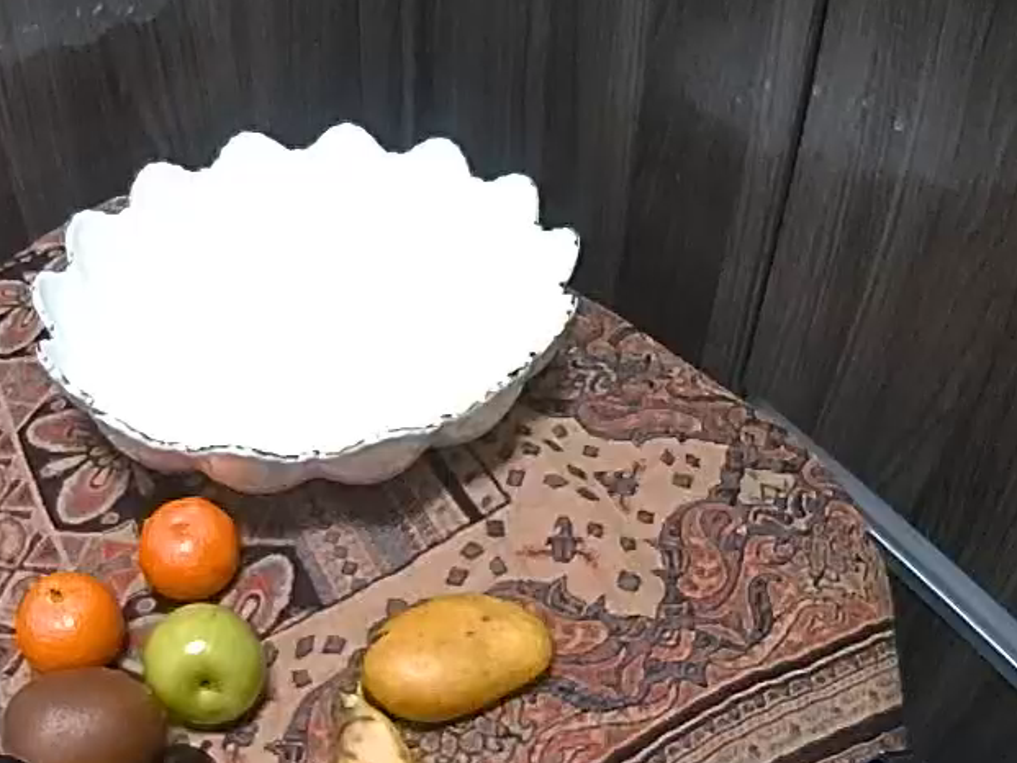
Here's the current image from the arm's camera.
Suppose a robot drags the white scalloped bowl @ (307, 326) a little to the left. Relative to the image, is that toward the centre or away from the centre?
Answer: Away from the centre.
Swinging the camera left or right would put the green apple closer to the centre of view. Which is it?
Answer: Left.
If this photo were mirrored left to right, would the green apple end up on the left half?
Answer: No.
